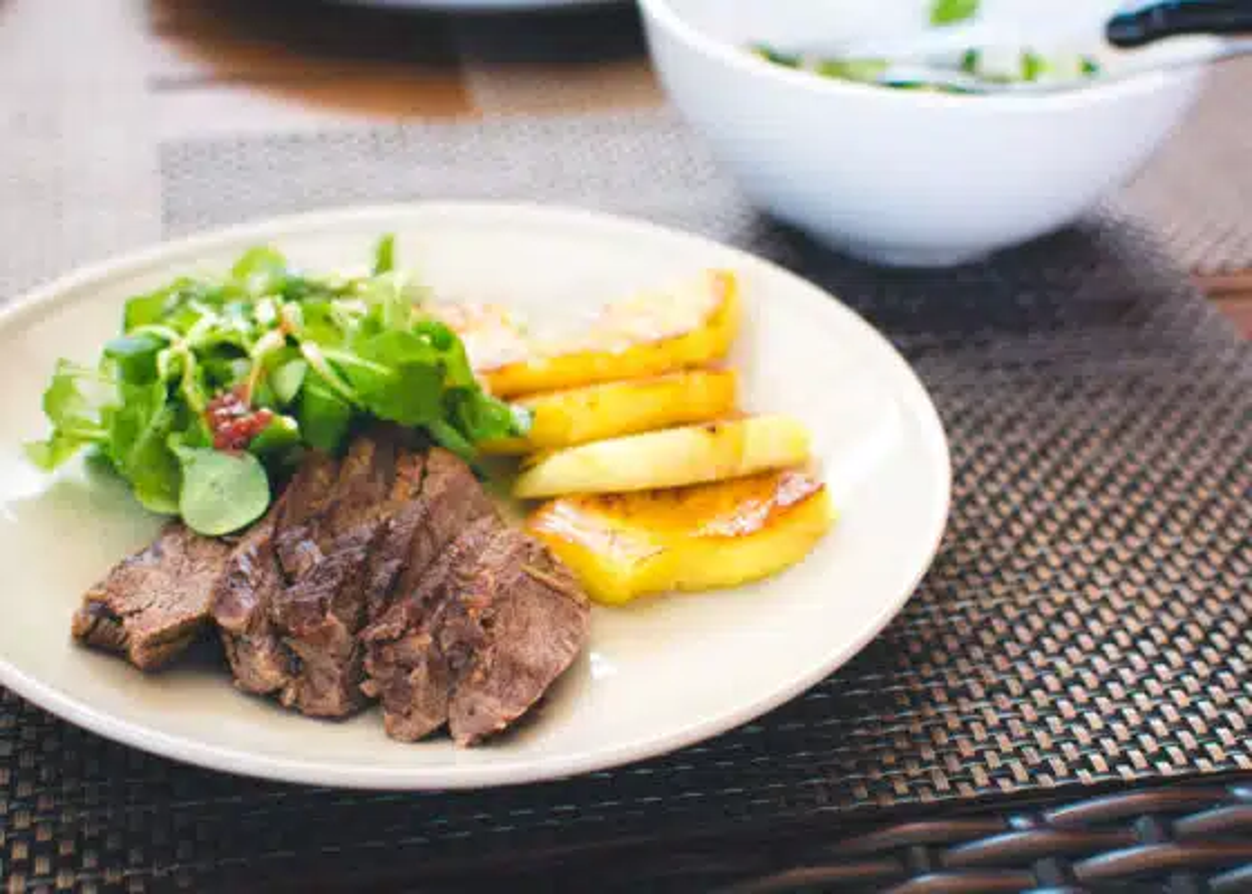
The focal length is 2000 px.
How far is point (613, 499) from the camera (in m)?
0.544
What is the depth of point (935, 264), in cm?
70.0
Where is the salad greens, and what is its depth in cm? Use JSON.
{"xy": [260, 385], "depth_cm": 54.4}
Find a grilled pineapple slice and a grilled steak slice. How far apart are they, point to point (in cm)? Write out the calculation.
Grilled pineapple slice: at (685, 535), depth ≈ 52.5 cm
Grilled steak slice: at (343, 575), depth ≈ 48.4 cm
Gap in the image plane ≈ 8.4 cm
Depth gap = 52.5 - 48.4 = 4.1 cm
Distance = sqrt(gap in the image plane^2 + depth gap^2) = sqrt(8.4^2 + 4.1^2) = 9.3 cm
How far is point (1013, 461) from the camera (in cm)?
60.6
